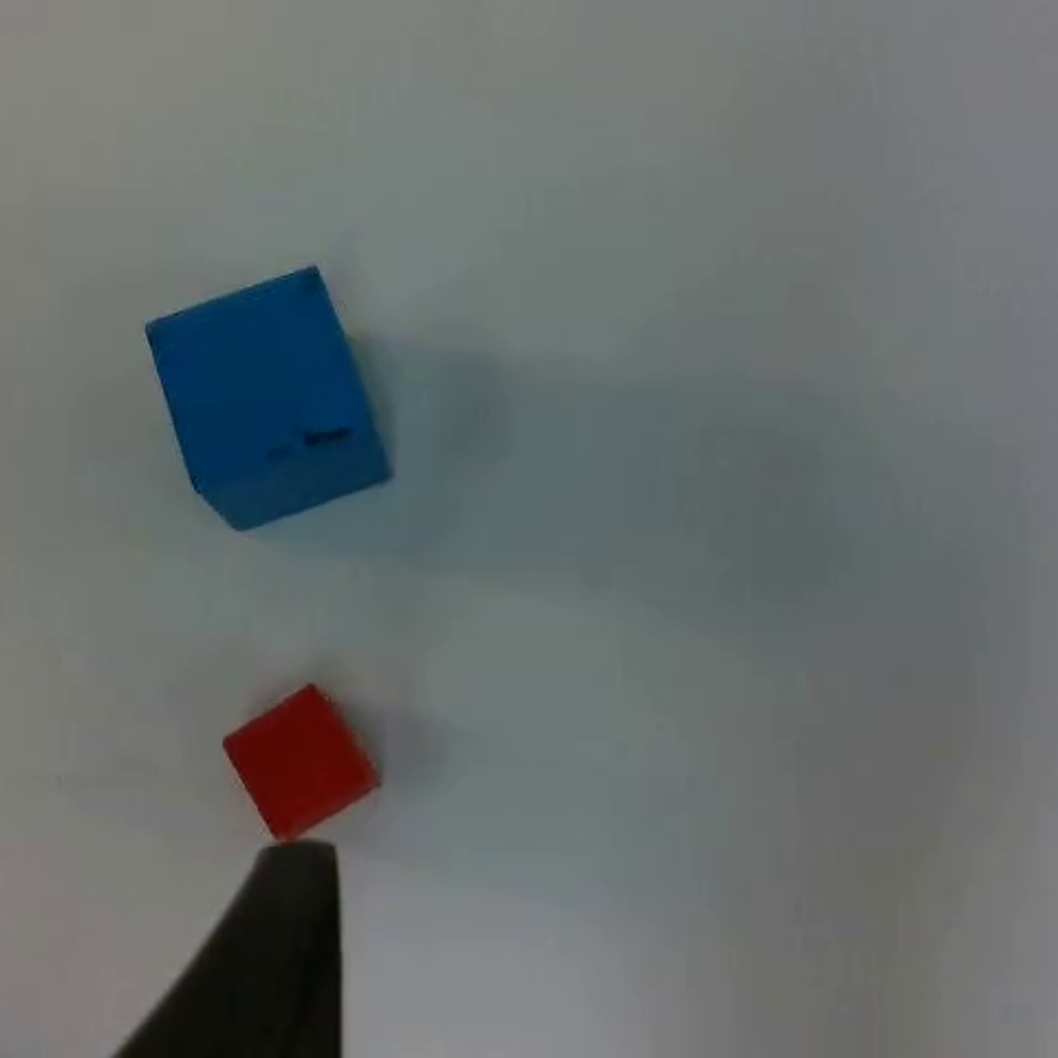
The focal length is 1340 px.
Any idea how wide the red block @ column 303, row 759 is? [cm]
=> About 3.1 cm across.
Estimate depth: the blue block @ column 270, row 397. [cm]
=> 35.3 cm.
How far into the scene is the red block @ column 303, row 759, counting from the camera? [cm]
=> Looks like 35.3 cm.
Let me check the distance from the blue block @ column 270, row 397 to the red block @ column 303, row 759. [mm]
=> That's roughly 96 mm.
